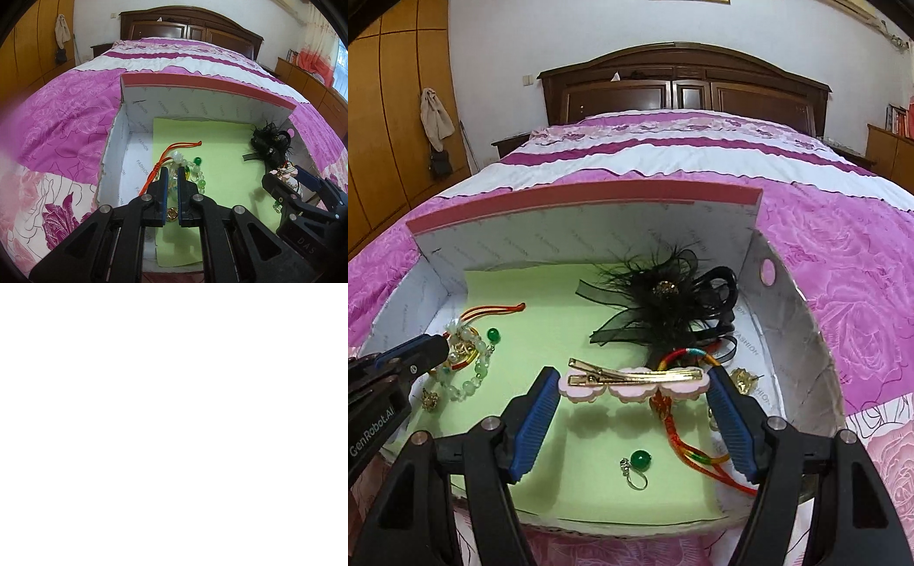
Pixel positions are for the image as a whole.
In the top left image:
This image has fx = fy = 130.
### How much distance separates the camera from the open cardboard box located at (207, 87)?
about 0.140m

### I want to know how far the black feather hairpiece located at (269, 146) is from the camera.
about 0.149m

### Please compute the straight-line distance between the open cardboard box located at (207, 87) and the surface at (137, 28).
about 1.813m

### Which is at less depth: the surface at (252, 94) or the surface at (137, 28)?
the surface at (252, 94)

